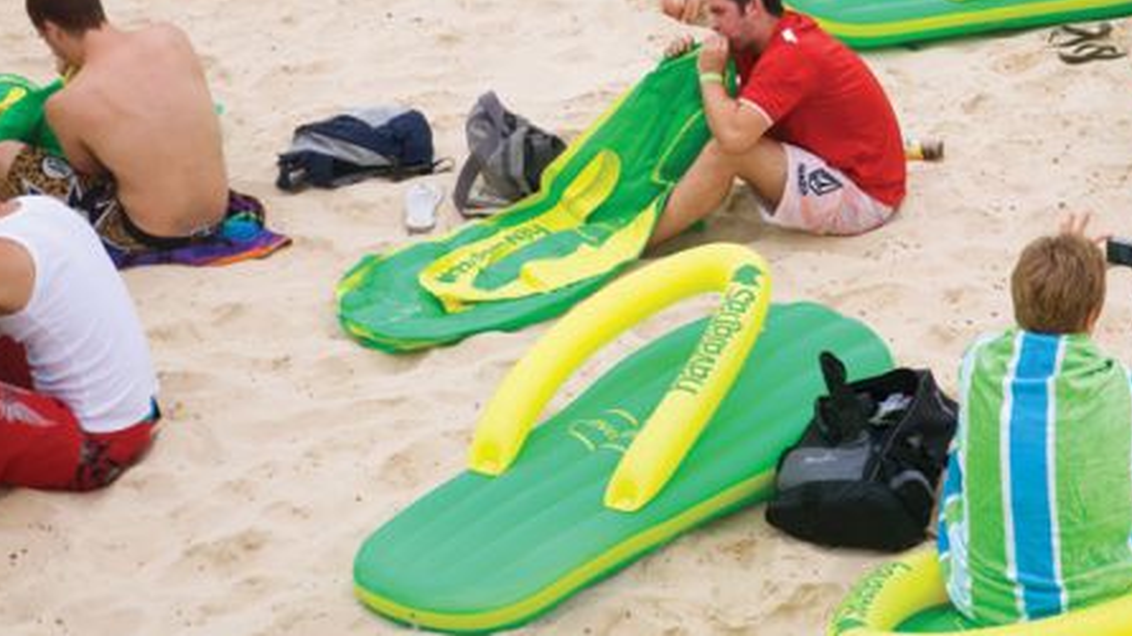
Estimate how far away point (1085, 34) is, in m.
15.626
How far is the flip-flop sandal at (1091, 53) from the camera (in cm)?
1529.9
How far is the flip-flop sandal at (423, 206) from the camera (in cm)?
1347.2
